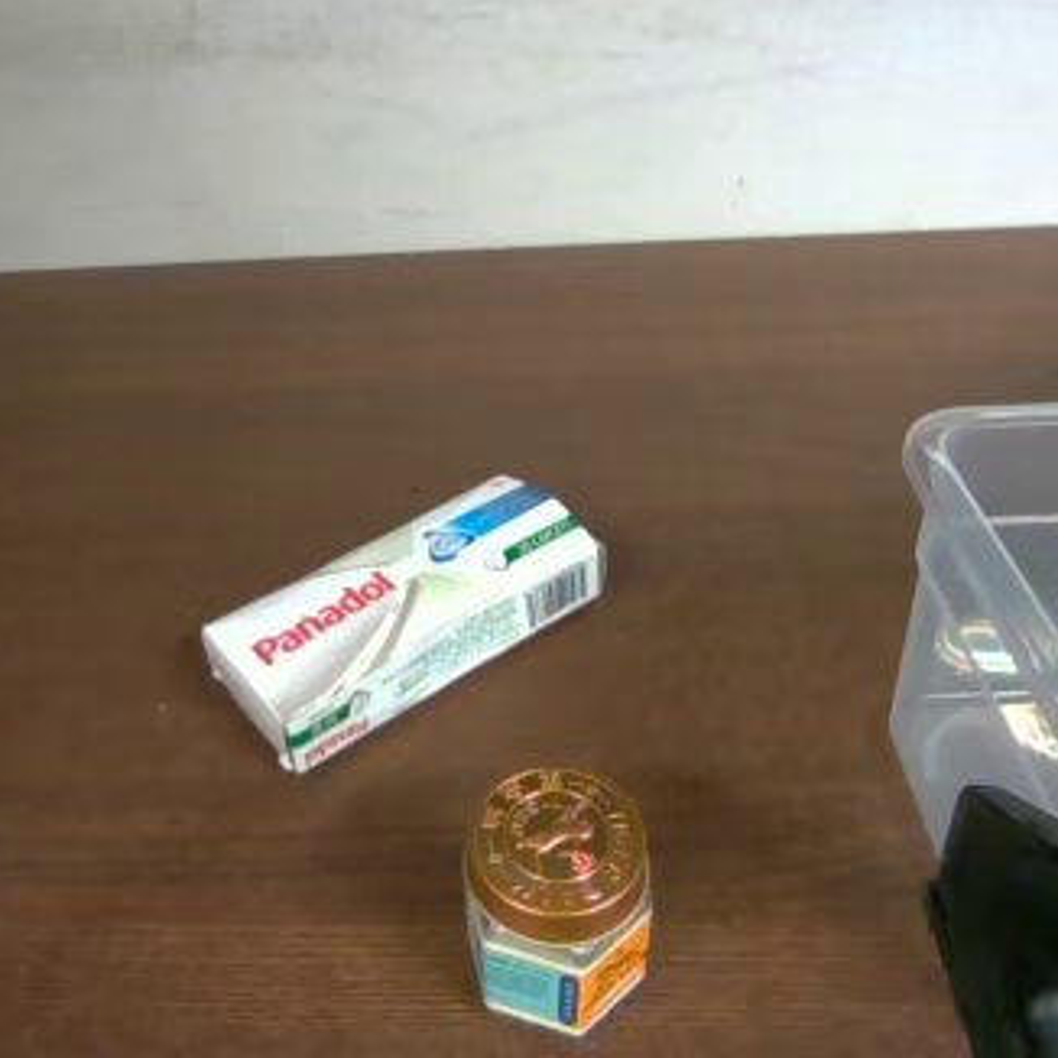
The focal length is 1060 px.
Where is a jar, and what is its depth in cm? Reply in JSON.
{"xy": [553, 848], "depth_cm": 22.4}
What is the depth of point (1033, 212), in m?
0.604
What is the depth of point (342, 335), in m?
0.541
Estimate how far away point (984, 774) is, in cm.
24.7
